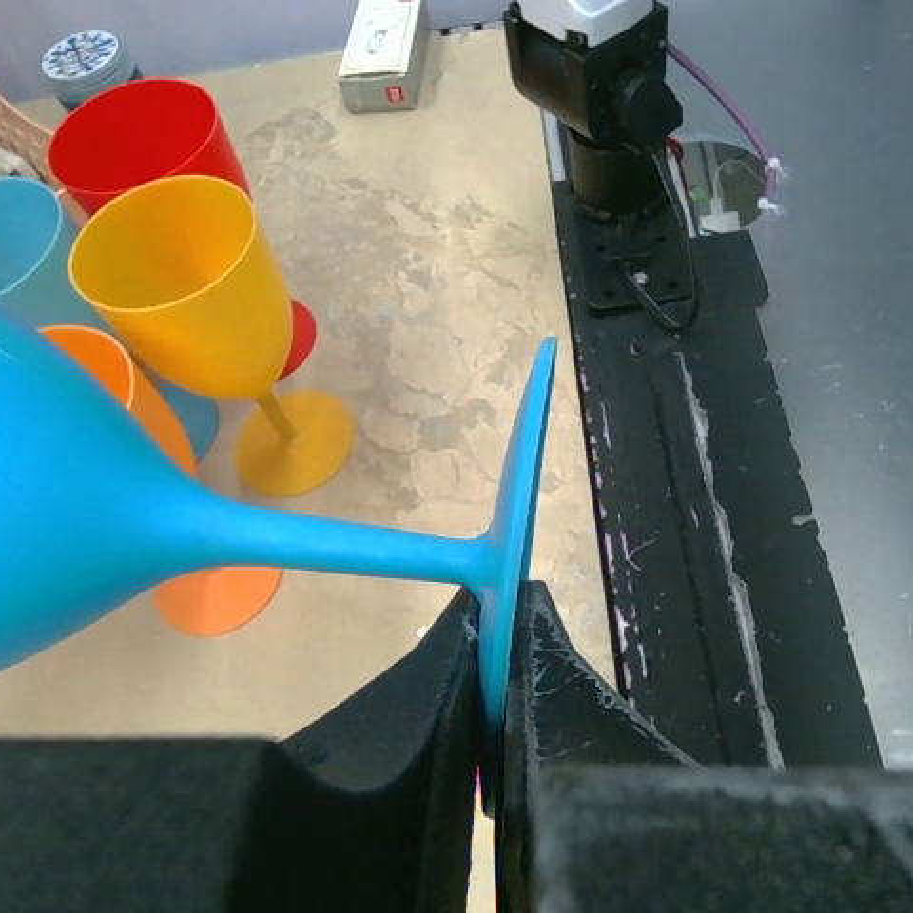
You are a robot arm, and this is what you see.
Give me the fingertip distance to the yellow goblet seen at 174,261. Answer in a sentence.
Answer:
The Euclidean distance from the gripper fingertips to the yellow goblet seen at 174,261 is 0.327 metres.
